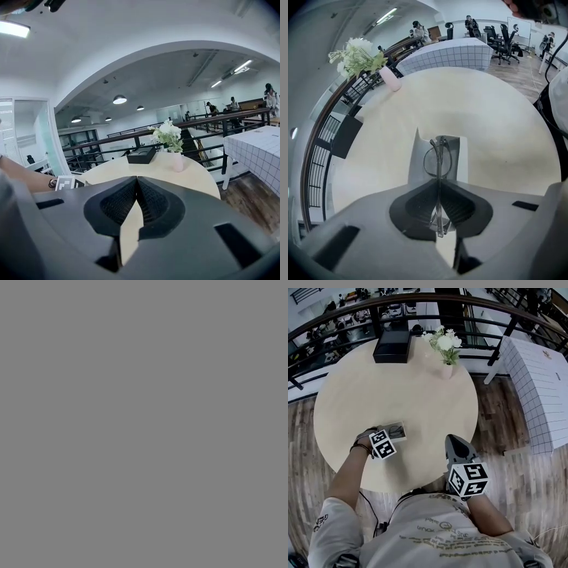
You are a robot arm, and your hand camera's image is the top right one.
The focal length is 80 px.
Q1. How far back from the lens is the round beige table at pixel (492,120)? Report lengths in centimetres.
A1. 15.7 centimetres

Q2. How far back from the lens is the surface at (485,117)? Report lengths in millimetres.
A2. 167 millimetres

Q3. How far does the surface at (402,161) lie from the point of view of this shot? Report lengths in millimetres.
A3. 192 millimetres

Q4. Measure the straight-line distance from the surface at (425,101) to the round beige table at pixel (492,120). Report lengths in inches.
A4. 8.1 inches

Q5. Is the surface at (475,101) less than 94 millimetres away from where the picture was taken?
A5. No

